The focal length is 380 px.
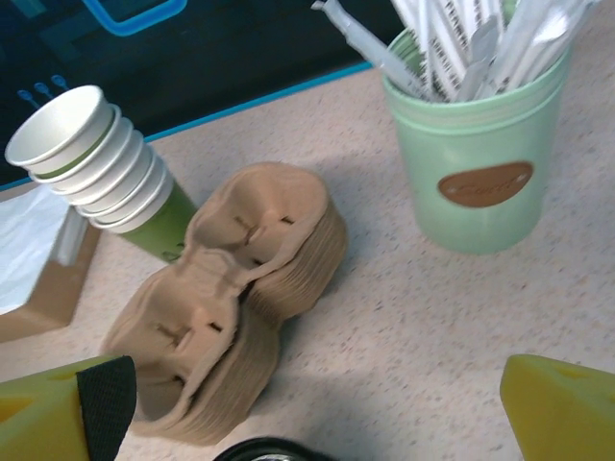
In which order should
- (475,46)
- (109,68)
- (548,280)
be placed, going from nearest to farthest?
(475,46), (548,280), (109,68)

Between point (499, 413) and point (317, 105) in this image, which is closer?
point (499, 413)

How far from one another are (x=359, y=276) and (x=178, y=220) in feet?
0.619

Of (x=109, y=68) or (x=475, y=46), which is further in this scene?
(x=109, y=68)

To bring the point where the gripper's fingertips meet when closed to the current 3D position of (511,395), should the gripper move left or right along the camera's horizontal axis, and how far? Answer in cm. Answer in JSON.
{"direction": "right", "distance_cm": 4.7}

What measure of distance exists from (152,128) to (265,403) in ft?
1.729

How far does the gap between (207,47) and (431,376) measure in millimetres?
509

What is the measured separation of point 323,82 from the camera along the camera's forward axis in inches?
21.35

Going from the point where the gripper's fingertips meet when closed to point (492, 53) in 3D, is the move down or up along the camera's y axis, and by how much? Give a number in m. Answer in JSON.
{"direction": "up", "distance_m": 0.122}

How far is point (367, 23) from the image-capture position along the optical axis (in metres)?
0.502

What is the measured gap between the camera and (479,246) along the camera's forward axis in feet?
0.992

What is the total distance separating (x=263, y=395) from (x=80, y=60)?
549mm

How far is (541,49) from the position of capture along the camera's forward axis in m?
0.168

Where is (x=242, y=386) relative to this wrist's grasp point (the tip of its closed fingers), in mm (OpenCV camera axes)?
(-45, 66, 155)

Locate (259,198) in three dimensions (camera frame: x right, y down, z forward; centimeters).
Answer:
(-4.3, -3.2, 33.2)

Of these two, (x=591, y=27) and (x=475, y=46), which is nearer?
(x=475, y=46)

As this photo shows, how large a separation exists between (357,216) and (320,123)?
16.7 cm

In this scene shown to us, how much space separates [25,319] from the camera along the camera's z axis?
1.384 feet

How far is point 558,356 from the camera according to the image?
9.95 inches

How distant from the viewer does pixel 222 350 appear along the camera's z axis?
0.742 ft

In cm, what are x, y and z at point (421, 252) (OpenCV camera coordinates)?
(10.0, 1.6, 33.4)

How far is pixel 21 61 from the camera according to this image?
1.818 ft

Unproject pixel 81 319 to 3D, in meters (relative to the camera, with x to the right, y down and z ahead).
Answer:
(-0.271, 0.101, 0.444)

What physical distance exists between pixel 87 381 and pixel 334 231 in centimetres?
22.6

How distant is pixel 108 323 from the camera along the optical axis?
424mm

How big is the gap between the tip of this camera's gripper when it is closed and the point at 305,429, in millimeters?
224

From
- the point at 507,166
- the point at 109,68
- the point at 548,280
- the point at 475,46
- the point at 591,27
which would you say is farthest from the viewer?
the point at 109,68
